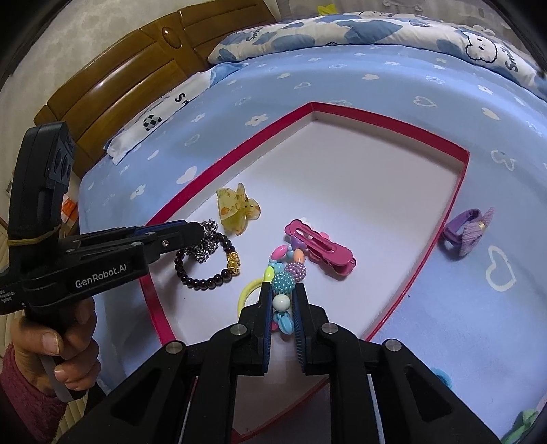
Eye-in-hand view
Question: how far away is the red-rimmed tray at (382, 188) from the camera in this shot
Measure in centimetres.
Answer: 16.5cm

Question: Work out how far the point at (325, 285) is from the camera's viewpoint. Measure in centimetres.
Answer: 13.4cm

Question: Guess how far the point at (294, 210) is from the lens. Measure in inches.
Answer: 7.1in

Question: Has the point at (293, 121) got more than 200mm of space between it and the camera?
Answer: yes

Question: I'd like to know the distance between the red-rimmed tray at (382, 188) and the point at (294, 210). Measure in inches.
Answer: 3.2in

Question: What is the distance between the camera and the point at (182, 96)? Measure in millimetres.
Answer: 647mm

